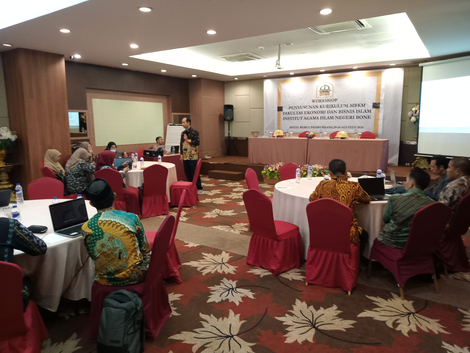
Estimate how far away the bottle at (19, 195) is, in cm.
403.0
